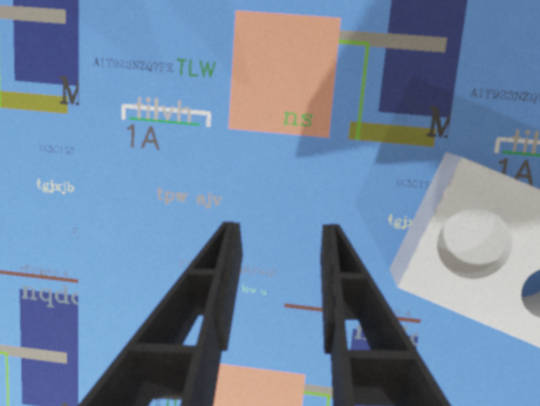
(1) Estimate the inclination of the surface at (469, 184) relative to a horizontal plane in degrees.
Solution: 0
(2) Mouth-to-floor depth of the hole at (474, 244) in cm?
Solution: 0.6
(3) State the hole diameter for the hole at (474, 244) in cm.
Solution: 2.9
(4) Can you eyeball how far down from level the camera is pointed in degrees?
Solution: 75
